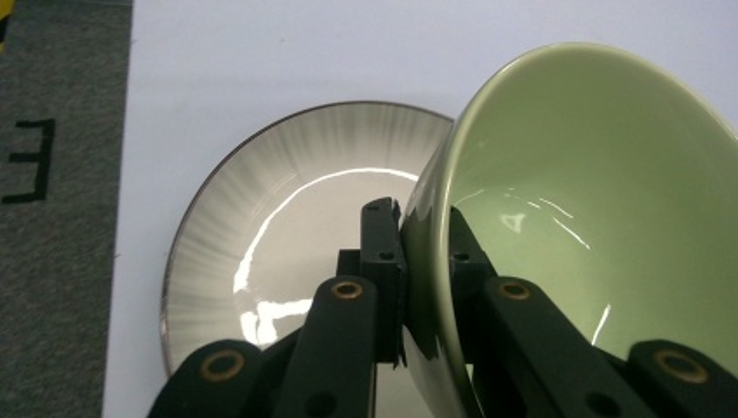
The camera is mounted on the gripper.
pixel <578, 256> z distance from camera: 13.8 cm
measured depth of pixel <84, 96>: 88.4 cm
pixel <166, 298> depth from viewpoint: 13.3 cm
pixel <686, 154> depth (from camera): 10.0 cm
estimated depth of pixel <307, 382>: 5.1 cm
